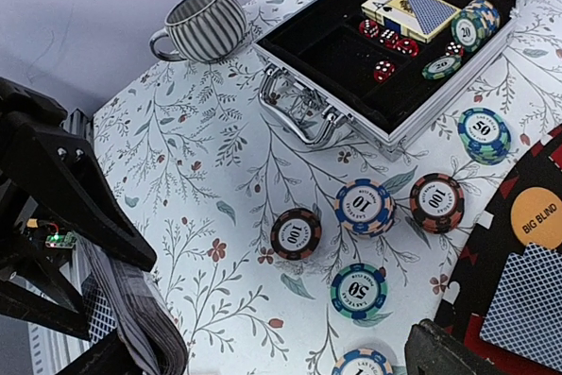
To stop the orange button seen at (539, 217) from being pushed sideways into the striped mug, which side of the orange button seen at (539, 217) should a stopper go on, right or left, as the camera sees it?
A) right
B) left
B) left
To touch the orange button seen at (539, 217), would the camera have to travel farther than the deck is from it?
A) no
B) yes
B) yes
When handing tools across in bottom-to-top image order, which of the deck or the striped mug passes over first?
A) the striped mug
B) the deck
B) the deck
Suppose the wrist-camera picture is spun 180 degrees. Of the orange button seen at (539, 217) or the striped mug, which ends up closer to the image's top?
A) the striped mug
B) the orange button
B) the orange button
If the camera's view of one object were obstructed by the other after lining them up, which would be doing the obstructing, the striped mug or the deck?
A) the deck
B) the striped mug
A) the deck
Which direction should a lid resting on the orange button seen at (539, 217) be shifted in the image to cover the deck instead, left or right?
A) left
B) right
A) left
